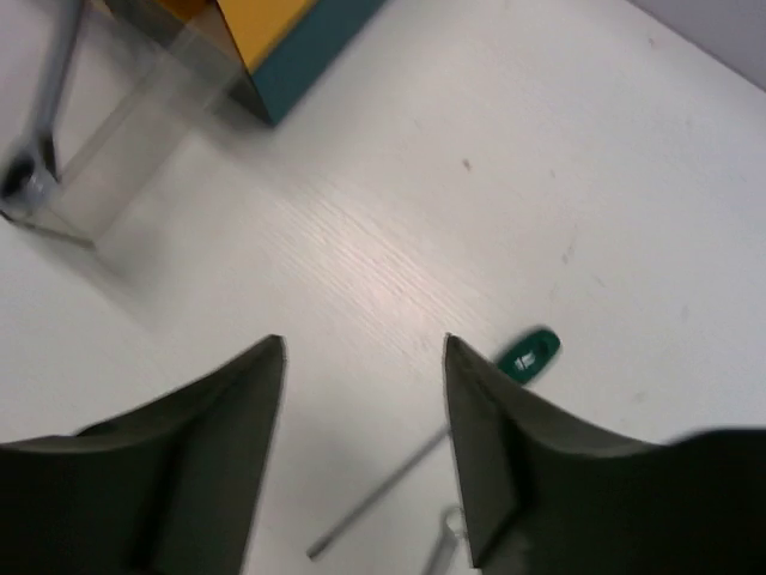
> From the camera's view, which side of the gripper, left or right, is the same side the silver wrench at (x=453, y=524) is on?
right
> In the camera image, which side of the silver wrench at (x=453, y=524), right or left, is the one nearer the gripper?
left
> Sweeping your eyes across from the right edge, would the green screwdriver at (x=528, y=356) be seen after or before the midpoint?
before
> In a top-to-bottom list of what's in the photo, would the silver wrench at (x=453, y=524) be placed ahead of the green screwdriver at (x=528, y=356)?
no
